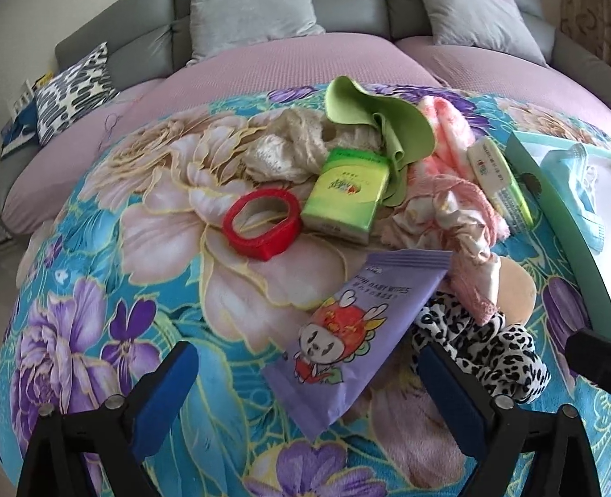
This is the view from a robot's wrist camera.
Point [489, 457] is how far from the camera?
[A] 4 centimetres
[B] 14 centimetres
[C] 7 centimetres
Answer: A
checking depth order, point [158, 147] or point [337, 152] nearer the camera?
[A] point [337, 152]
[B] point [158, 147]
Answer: A
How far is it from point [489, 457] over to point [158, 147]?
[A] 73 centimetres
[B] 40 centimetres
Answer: B
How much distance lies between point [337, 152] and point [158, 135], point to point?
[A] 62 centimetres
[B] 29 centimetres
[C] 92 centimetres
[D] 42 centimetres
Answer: B
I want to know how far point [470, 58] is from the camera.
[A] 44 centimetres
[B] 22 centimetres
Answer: A
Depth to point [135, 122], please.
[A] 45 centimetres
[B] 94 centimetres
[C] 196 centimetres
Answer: A
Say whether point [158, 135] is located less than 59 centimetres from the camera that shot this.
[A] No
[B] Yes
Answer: B
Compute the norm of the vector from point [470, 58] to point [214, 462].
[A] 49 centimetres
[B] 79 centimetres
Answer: B
